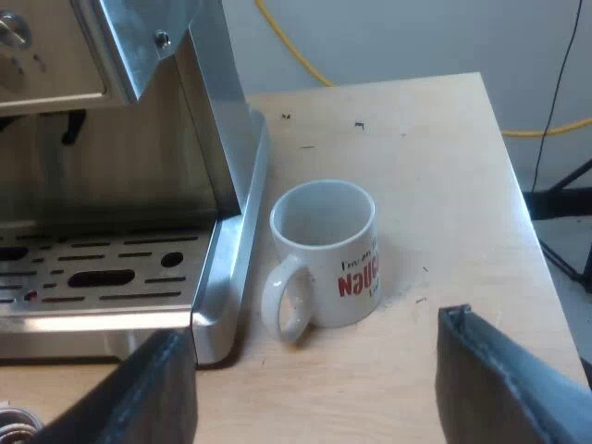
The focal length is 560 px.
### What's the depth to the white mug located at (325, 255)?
about 0.408 m

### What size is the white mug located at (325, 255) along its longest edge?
about 0.121 m

